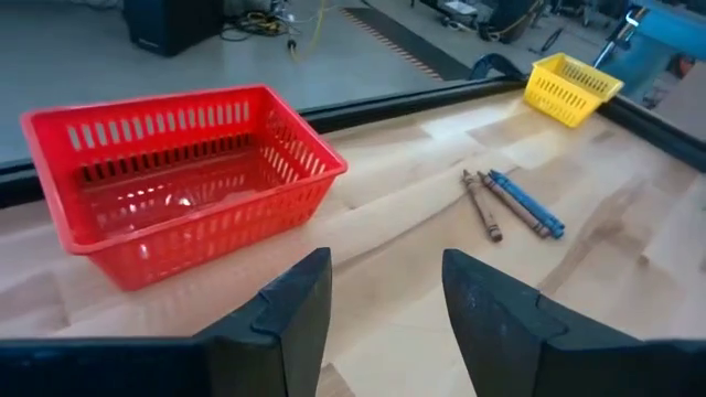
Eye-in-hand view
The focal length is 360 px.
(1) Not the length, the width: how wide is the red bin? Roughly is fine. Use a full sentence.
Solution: To fit around the red bin, the fingers should spread 153 mm.
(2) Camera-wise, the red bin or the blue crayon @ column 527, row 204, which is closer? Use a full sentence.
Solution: In the comparison between the red bin and the blue crayon @ column 527, row 204, the closer to the camera is the red bin.
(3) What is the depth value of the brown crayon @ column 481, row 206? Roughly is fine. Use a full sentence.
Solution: Looking through the camera, the brown crayon @ column 481, row 206 is about 333 mm away.
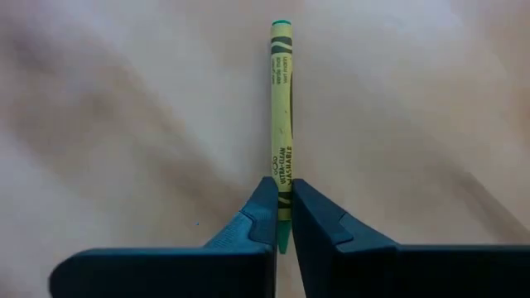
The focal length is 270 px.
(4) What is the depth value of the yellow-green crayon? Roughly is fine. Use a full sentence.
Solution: Looking through the camera, the yellow-green crayon is about 104 mm away.
